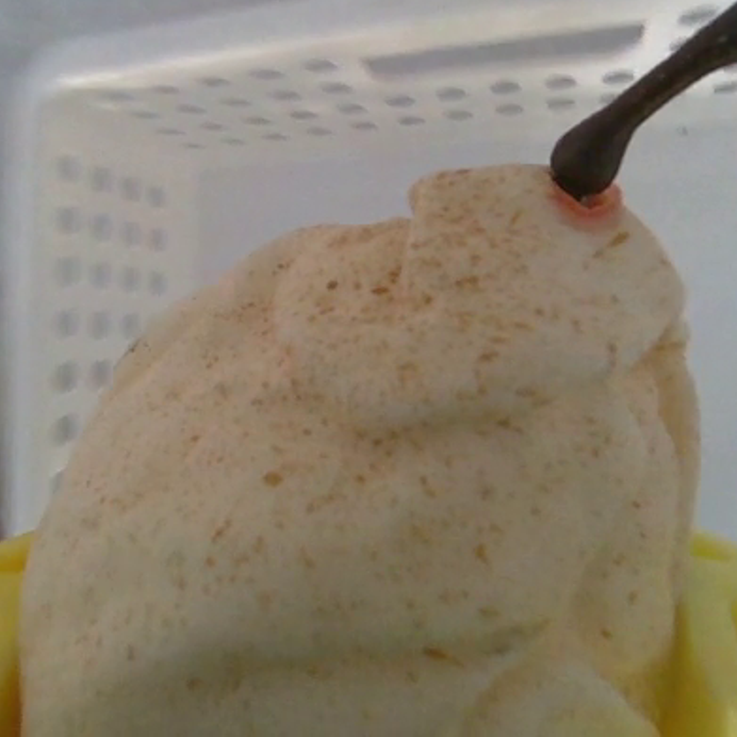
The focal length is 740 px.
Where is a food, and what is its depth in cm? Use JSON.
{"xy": [374, 496], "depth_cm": 6.1}
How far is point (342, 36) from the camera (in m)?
0.18
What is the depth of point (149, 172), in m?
0.25
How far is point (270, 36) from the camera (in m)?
0.18
